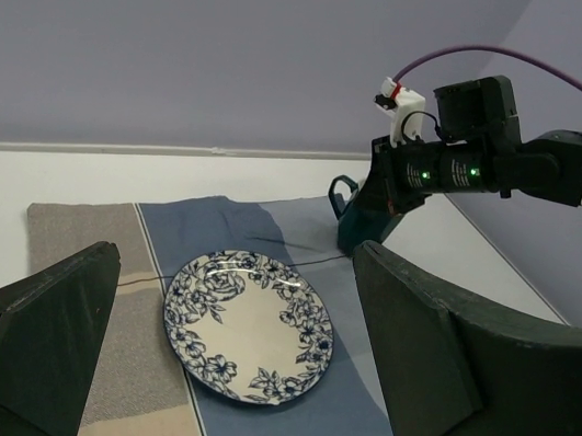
Of the plate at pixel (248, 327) and the placemat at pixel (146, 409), which is nearer to your fingertips? -> placemat
